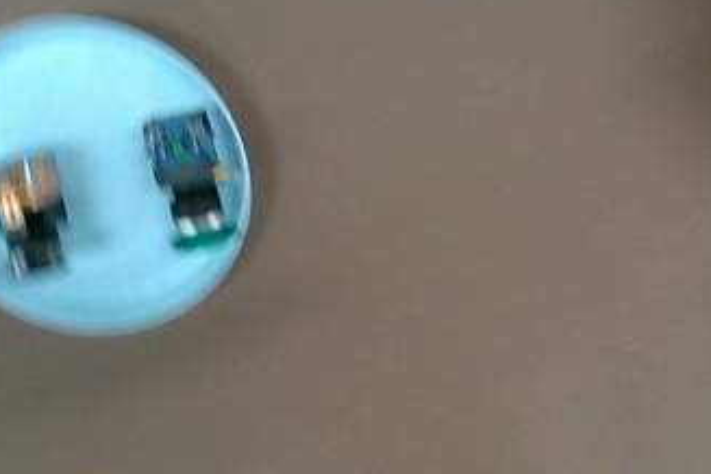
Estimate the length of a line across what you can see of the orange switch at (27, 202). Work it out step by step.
True size ≈ 6.4 cm
Endpoints: (16, 162), (46, 269)
Size in the image = sqrt((46 - 16)^2 + (269 - 162)^2) = 111 px
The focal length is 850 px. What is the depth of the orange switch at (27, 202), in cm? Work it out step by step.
Distance from the camera = focal length * true size / size in the image = 850 * 6.4 / 111 = 49.0 cm
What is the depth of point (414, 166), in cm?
51.3
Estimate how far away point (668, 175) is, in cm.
53.4
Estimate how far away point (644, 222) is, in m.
0.543
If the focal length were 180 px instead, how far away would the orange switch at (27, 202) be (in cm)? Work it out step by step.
Distance from the camera = focal length * true size / size in the image = 180 * 6.4 / 111 = 10.4 cm
